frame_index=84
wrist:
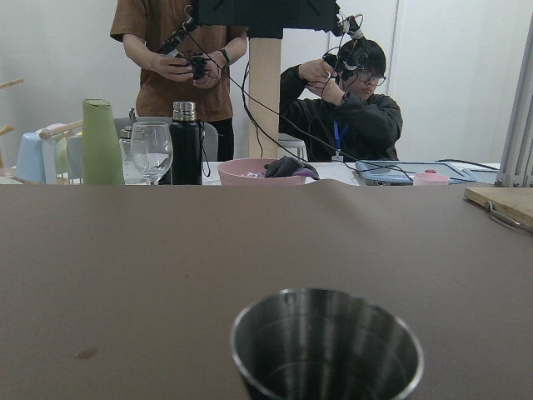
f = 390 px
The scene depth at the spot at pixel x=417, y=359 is 0.101 metres.
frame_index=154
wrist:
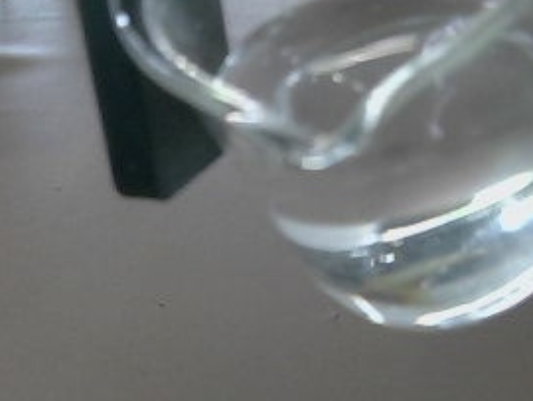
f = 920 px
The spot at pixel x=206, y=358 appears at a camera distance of 0.444 metres.
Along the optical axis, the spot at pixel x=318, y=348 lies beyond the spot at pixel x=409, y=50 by 0.313 metres.
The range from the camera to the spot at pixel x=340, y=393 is 0.408 metres.
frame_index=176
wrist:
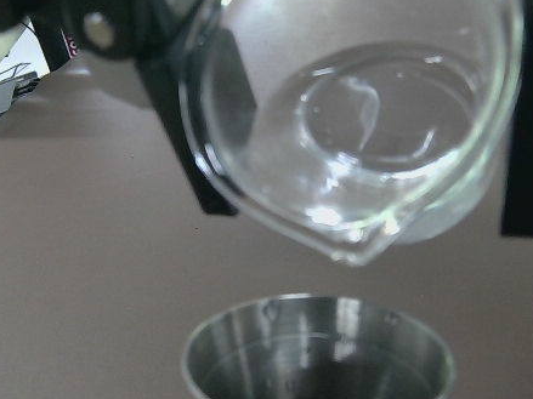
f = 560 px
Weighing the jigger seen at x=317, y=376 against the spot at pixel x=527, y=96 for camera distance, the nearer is the spot at pixel x=527, y=96.
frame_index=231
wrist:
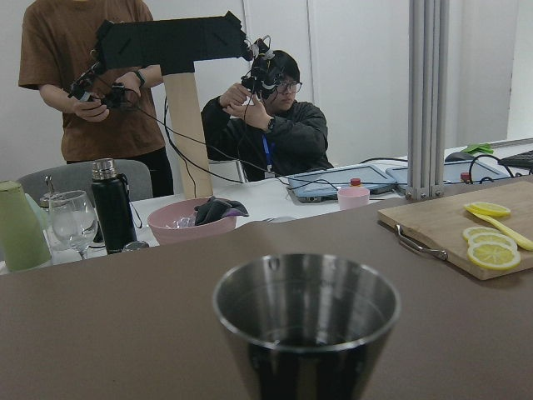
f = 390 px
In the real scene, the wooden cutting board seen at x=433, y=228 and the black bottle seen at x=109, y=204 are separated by 0.642 metres, point to point.
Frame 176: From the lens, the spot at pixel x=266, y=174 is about 0.115 metres away.
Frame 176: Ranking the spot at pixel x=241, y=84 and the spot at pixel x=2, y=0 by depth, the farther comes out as the spot at pixel x=241, y=84.
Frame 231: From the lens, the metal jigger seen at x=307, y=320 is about 0.124 metres away.
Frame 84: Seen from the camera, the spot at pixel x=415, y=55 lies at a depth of 2.591 metres.
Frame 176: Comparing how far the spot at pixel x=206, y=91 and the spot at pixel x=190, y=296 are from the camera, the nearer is the spot at pixel x=206, y=91.
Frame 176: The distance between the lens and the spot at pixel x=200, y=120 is 0.108 metres.
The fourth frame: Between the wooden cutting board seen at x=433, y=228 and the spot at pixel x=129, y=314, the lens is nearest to the spot at pixel x=129, y=314.
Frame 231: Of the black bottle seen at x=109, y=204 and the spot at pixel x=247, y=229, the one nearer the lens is the spot at pixel x=247, y=229.
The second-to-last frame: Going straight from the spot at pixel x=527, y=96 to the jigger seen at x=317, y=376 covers 0.068 metres.
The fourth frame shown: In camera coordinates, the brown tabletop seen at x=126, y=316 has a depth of 0.477 metres.
